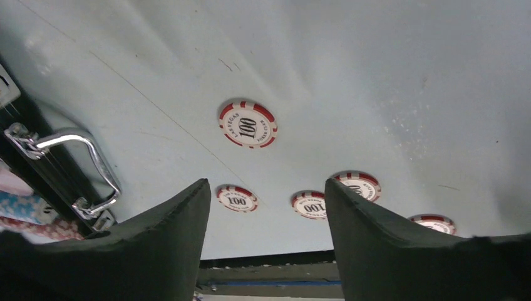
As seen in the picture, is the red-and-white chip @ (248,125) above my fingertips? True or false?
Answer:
True.
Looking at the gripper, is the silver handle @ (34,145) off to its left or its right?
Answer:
My answer: left.
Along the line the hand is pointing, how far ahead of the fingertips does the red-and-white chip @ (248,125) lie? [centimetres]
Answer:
Roughly 4.7 centimeters.
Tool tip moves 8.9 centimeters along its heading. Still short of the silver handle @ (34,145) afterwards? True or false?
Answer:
False.
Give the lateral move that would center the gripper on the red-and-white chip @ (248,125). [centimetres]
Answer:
Looks like 1.2 centimeters left.
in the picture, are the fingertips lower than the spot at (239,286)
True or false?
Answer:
False.
